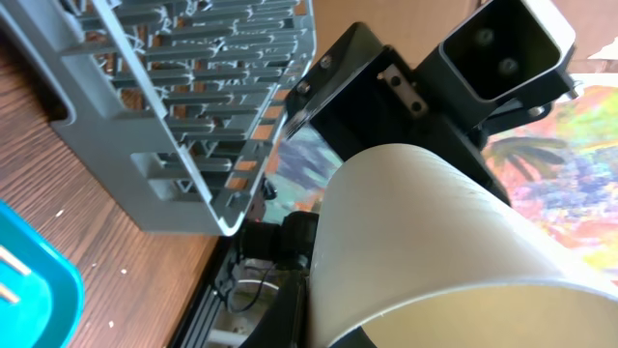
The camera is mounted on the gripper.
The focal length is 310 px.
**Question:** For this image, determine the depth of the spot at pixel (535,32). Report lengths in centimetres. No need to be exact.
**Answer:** 14 cm.

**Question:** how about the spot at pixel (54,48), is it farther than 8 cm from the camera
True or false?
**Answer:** True.

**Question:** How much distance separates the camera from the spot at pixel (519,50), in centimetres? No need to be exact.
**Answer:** 15 cm.

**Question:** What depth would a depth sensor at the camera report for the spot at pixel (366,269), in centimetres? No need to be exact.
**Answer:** 7 cm.

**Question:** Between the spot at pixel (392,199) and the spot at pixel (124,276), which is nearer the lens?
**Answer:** The spot at pixel (392,199).

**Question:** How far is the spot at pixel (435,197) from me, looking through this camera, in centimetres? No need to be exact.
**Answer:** 8 cm.

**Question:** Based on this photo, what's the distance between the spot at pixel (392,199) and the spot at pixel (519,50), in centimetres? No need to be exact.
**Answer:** 12 cm.

